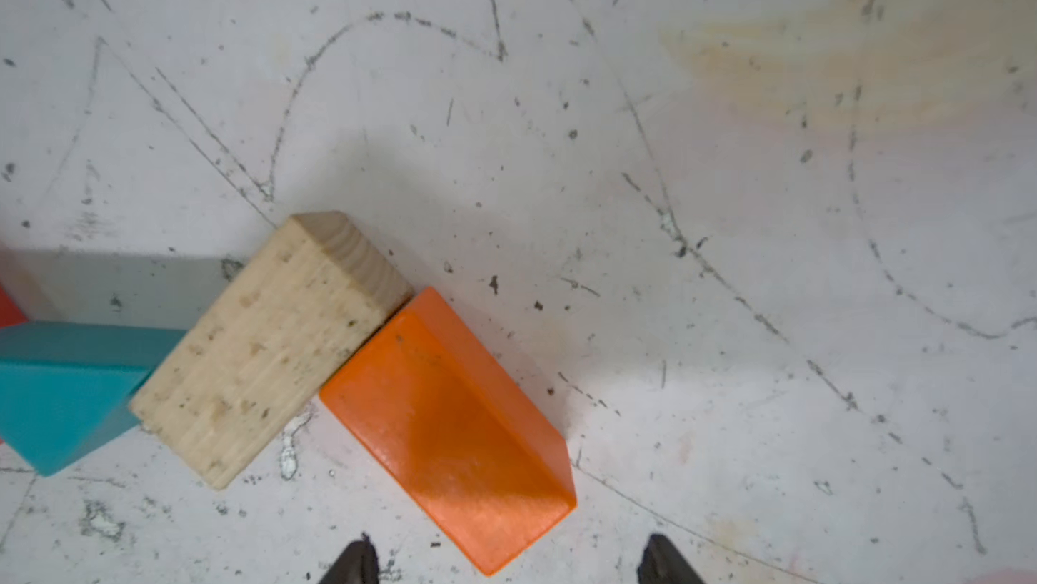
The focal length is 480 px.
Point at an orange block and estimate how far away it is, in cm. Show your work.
Position in the image: (421, 395)
Endpoints: (372, 338), (544, 533)
Apparent size = √((544 − 372)² + (533 − 338)²) = 260 px
Actual size ≈ 5.9 cm
Depth = focal length × actual size / apparent size = 480 × 5.9 / 260 = 10.9 cm
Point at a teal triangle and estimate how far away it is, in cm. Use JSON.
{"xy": [45, 380], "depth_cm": 11.1}
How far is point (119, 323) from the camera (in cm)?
14.0
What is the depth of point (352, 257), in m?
0.114
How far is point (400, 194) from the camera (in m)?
0.131
